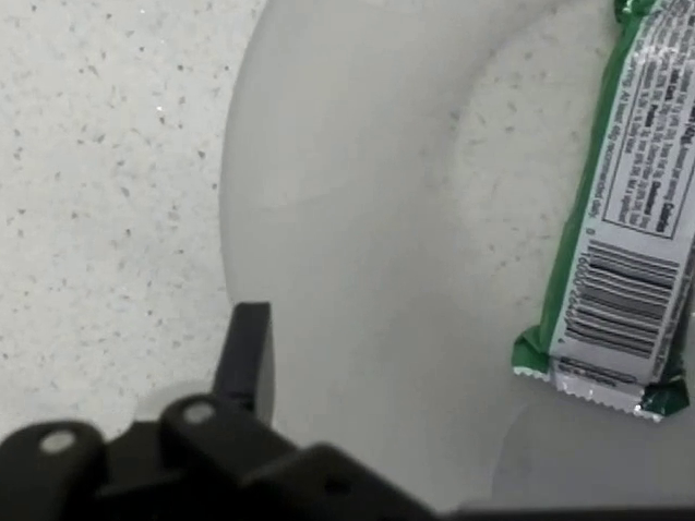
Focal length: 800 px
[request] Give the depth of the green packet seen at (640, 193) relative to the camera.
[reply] Close to 22.2 centimetres.
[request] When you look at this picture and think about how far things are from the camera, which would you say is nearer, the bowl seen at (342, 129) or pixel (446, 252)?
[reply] It looks like the bowl seen at (342, 129) is nearer.
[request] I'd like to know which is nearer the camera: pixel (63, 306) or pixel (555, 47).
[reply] Should be pixel (555, 47).
